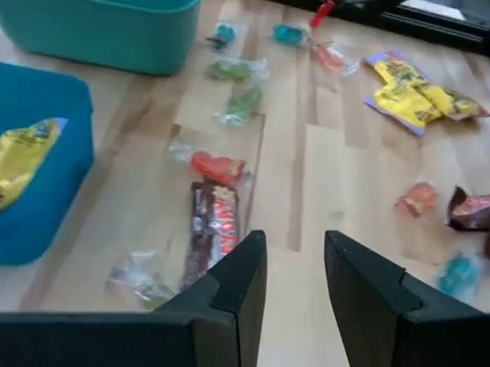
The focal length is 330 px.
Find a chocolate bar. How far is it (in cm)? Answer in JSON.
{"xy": [486, 212], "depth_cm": 29.5}
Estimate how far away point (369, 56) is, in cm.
47.3
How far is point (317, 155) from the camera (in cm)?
33.1
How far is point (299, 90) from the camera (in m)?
0.392
